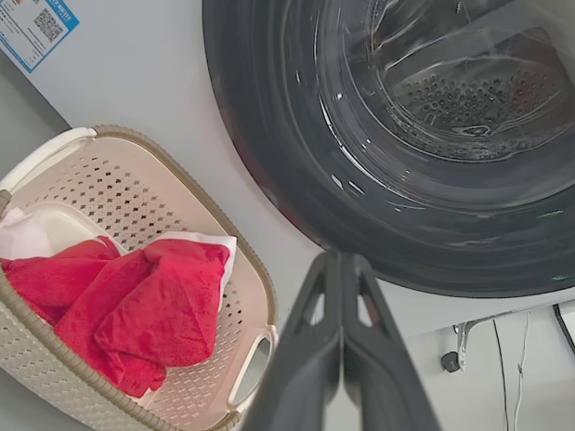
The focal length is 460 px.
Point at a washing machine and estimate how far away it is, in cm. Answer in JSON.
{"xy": [548, 82], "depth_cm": 40.0}
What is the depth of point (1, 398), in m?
0.395
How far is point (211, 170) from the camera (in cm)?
50.5
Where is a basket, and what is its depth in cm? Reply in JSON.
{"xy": [98, 173], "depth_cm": 46.5}
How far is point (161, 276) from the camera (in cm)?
39.6
